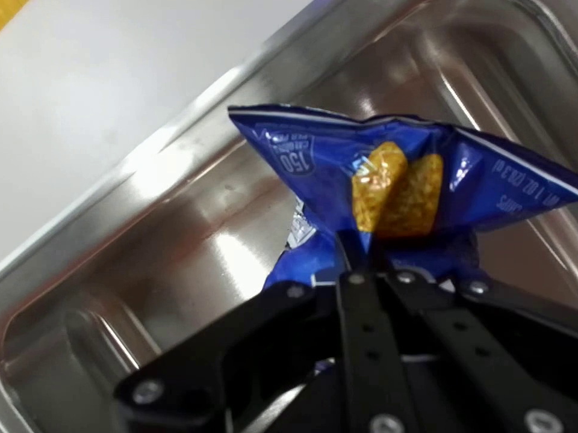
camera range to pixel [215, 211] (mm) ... 376
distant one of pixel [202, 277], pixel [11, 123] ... pixel [202, 277]
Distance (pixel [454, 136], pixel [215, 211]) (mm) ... 259
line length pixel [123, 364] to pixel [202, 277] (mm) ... 107
